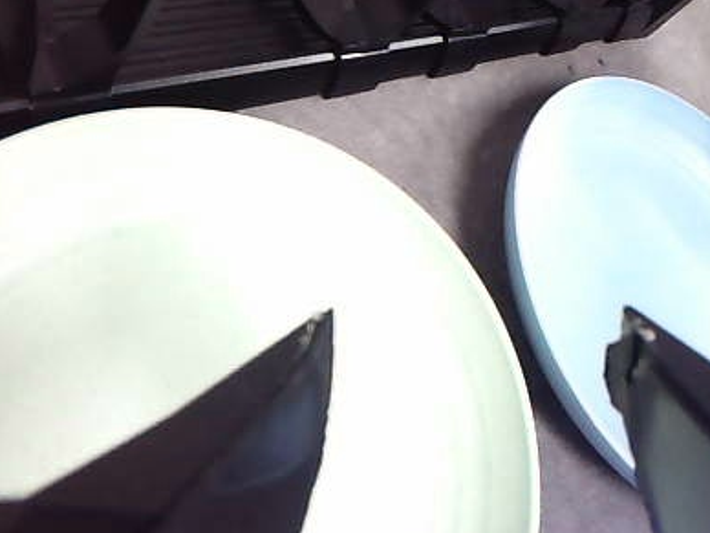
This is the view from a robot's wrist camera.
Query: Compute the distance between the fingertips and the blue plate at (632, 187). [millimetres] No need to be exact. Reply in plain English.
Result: approx 276 mm
